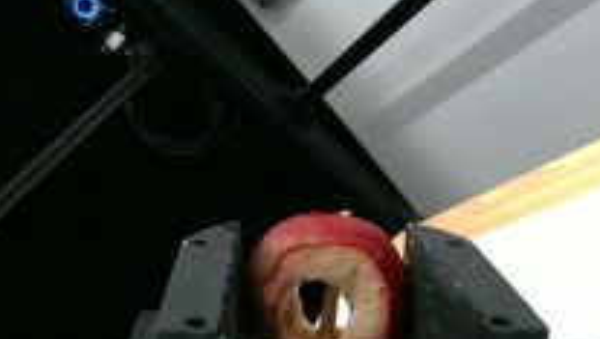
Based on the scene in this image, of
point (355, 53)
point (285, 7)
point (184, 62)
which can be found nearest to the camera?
point (355, 53)

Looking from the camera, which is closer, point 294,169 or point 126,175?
point 126,175

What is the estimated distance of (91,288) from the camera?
1266mm

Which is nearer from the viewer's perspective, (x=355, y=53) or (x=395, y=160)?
(x=355, y=53)

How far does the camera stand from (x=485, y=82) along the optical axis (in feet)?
5.090

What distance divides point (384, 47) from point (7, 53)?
0.881 m

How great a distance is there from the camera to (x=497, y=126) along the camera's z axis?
159.5 centimetres

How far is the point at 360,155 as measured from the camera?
166.2cm

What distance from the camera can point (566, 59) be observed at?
56.40 inches

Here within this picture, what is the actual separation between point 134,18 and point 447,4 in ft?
2.362

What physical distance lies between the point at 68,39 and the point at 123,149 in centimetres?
27.7

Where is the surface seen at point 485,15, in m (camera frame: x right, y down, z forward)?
(0.414, -0.340, 1.473)

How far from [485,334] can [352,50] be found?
1.318 m

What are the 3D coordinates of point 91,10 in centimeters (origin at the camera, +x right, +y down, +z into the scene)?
(-47.9, -36.2, 146.6)

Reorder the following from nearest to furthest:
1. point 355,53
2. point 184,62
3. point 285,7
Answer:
point 355,53 < point 184,62 < point 285,7

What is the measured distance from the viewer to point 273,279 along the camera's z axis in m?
0.104

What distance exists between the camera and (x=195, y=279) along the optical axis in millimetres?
86

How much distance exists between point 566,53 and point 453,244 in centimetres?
146.2

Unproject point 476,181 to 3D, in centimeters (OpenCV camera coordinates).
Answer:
(46.9, 3.4, 170.3)

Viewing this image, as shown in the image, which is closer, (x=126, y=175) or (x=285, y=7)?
(x=126, y=175)

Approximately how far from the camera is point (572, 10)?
4.519 feet

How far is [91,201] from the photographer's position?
132.8 cm

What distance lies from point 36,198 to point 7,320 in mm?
253
